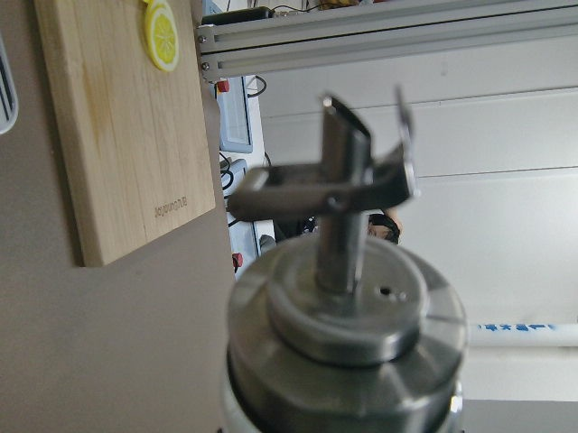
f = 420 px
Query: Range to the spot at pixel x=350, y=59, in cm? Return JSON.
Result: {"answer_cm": 51.9}
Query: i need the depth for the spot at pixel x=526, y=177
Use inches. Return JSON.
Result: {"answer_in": 91.0}
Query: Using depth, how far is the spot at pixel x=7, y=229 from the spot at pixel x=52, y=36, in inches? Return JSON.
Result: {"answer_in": 5.2}
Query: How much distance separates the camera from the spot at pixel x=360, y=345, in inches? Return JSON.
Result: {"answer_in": 5.5}
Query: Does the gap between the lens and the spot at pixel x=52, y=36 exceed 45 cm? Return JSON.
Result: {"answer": false}
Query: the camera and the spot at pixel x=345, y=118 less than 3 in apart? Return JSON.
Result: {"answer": false}
